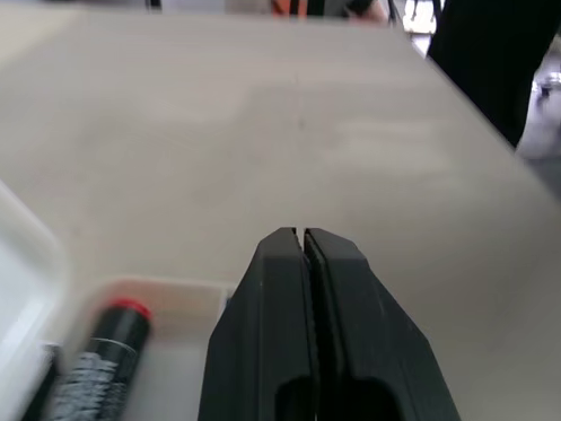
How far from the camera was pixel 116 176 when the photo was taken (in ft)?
0.801

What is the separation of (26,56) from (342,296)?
0.430m

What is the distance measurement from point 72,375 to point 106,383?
0.033ft

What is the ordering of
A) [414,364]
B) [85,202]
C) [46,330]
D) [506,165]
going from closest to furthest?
[414,364] → [46,330] → [85,202] → [506,165]

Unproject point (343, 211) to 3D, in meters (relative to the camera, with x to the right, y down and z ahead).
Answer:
(0.033, 0.001, 0.235)

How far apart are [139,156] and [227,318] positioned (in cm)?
21.5

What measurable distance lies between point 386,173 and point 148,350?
0.576 ft

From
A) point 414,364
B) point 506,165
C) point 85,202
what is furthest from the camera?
point 506,165

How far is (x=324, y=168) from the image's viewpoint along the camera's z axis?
268 millimetres

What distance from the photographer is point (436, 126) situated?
33.1 cm

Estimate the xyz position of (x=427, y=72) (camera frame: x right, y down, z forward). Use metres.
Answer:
(0.142, -0.133, 0.433)

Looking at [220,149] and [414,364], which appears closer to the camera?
[414,364]

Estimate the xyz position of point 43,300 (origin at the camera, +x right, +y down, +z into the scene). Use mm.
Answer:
(-86, 33, 159)

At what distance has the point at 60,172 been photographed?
243 mm

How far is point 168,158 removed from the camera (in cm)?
26.4

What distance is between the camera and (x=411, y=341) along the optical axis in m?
0.066

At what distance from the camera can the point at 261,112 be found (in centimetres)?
32.8

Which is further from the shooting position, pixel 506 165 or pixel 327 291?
pixel 506 165

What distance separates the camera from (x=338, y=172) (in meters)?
0.267

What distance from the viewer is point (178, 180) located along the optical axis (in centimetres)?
24.7

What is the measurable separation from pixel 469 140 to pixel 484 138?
1.4 centimetres

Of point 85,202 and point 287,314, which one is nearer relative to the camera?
point 287,314
